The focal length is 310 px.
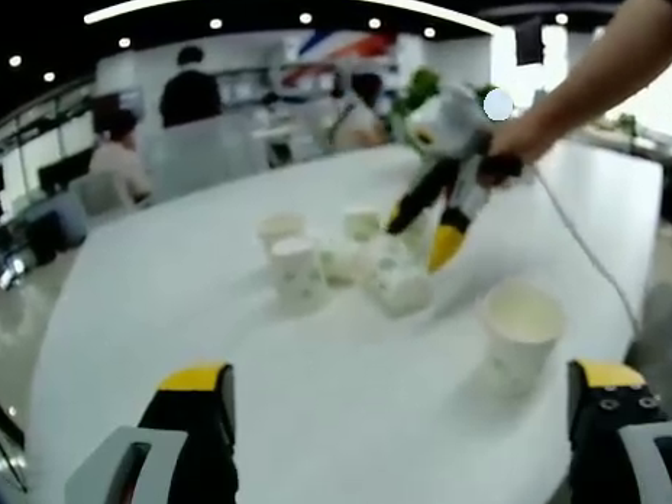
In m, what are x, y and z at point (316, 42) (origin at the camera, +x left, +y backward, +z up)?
(0.502, -4.458, 3.566)

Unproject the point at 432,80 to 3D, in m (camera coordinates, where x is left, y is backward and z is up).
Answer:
(-0.249, -0.725, 0.473)

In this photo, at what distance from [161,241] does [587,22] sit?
6.09 meters

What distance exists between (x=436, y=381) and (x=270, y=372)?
168 millimetres

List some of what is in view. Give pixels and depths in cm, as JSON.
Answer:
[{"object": "white table", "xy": [333, 458], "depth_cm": 21.0}]

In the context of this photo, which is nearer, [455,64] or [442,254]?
[442,254]

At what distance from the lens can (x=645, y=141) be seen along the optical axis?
64.93 inches

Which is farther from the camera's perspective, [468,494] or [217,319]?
[217,319]

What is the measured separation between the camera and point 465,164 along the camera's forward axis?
11.97 inches

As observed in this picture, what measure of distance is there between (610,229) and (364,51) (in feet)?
18.64

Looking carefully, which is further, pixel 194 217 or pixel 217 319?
pixel 194 217

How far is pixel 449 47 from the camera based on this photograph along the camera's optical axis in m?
4.74

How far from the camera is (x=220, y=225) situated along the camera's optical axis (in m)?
0.71

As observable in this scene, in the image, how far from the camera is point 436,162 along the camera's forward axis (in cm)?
35.0

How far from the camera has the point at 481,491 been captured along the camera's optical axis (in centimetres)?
15.7

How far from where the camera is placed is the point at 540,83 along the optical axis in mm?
3660

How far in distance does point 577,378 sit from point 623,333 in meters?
0.30

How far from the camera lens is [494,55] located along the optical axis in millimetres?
4150
